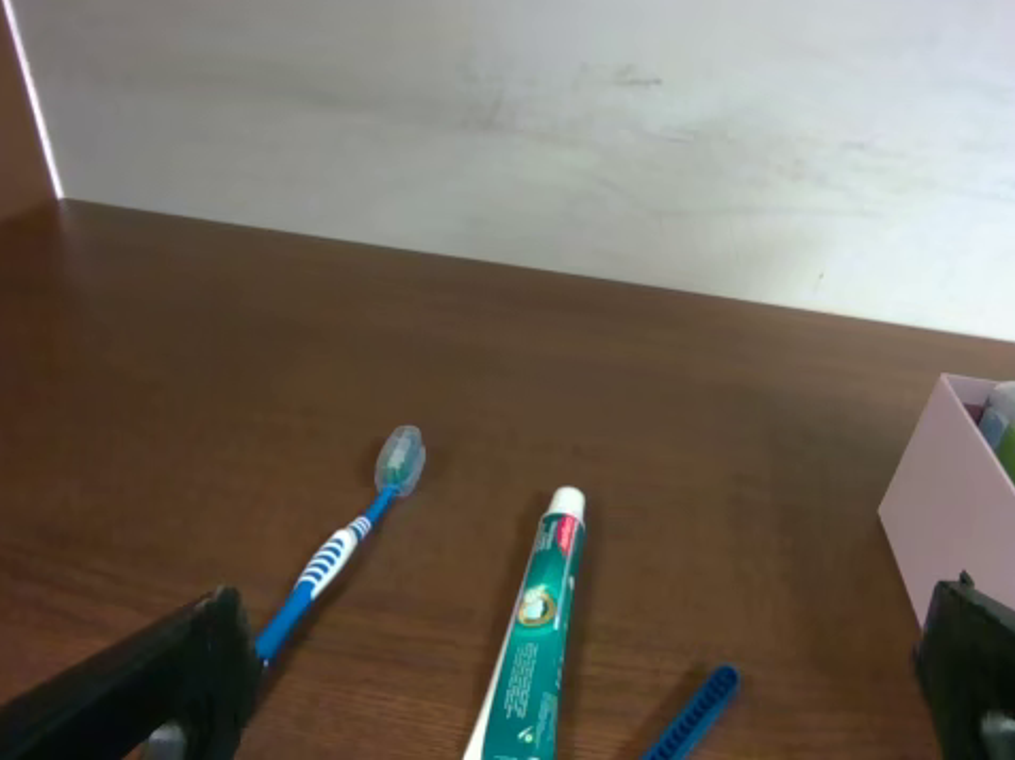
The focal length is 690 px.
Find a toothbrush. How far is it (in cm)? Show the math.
Pixel: (401, 463)
Endpoints: (269, 665), (420, 433)
Size in pixels = √((420 − 269)² + (665 − 433)²) = 277 px
Physical size ≈ 13.0 cm
Distance from the camera = focal length × physical size / size in pixels = 690 × 13.0 / 277 = 32.4 cm
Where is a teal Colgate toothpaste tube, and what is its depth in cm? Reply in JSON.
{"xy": [518, 718], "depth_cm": 24.5}
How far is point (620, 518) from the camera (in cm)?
36.1
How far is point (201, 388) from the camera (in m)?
0.411
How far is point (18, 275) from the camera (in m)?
0.504
